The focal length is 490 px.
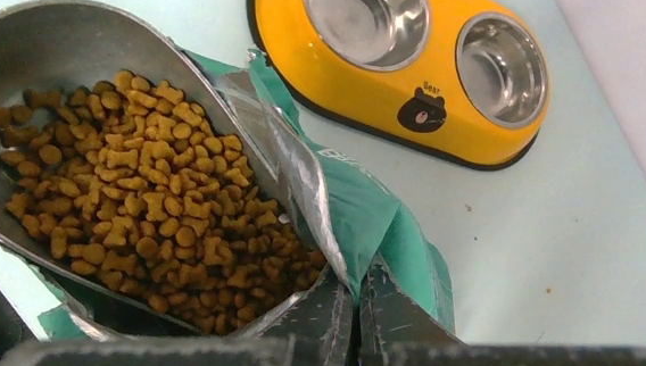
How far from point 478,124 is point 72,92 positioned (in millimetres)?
416

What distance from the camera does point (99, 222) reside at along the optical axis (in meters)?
0.16

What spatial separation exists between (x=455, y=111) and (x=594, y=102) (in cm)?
29.3

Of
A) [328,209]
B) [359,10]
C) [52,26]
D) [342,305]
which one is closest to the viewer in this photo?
[342,305]

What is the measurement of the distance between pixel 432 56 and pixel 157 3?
26.2cm

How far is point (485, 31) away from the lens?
54.9cm

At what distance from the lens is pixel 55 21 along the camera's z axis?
0.518 feet

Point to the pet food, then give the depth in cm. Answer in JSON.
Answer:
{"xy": [148, 219], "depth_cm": 16.1}

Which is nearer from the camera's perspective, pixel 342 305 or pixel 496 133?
pixel 342 305

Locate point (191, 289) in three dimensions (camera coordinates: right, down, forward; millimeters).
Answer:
(-43, 35, 162)

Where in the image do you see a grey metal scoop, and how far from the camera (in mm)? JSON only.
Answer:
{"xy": [11, 56], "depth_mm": 157}

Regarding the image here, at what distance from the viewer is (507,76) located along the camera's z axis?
22.70 inches

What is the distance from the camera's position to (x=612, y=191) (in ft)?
2.11

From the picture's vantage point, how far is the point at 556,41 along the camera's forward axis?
0.64 metres

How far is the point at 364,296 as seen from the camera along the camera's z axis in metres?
0.10

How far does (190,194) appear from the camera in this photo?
164 millimetres

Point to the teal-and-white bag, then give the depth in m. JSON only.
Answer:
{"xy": [373, 226], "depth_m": 0.126}

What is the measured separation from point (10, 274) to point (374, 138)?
332 mm

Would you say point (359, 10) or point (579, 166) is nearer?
point (359, 10)

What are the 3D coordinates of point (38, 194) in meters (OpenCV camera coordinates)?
(-0.091, 0.004, 0.162)
